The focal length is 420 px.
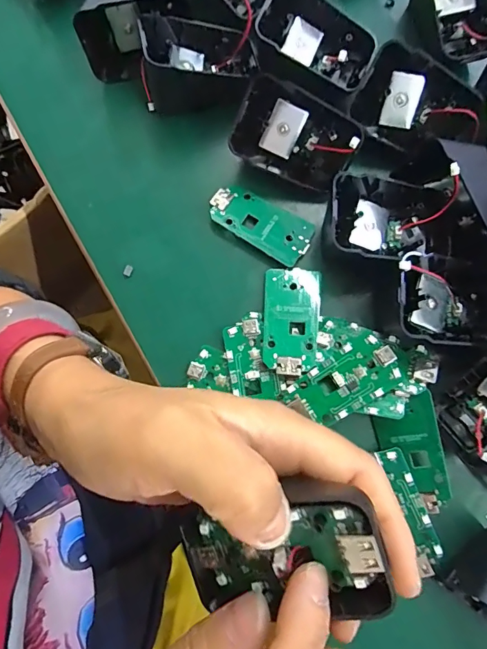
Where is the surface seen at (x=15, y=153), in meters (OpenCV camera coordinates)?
(-0.269, -0.201, 0.492)

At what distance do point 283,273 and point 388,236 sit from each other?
63mm

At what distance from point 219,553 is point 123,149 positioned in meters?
0.238

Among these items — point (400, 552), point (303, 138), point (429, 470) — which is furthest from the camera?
point (303, 138)

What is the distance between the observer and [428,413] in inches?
8.65

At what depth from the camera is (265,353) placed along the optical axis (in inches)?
9.10

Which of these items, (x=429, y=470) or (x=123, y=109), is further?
(x=123, y=109)

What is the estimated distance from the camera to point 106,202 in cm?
26.0

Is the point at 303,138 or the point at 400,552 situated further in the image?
the point at 303,138

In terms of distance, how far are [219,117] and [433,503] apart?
257mm

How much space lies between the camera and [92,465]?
5.26 inches

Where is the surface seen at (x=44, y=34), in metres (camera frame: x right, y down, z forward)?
(-0.136, -0.198, 0.285)

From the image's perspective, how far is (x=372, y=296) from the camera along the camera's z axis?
25.1cm

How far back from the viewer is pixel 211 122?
0.876 ft

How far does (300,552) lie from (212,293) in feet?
0.479

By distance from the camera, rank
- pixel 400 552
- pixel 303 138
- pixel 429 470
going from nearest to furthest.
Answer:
pixel 400 552 < pixel 429 470 < pixel 303 138

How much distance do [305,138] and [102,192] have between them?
0.130 m

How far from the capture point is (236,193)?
0.834 feet

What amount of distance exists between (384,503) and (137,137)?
0.250m

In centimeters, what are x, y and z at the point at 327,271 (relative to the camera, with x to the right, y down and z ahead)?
(5.0, -3.2, 25.0)

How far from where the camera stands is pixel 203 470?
114 millimetres

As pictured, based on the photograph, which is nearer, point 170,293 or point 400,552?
point 400,552

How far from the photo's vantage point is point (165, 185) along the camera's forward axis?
0.262 meters
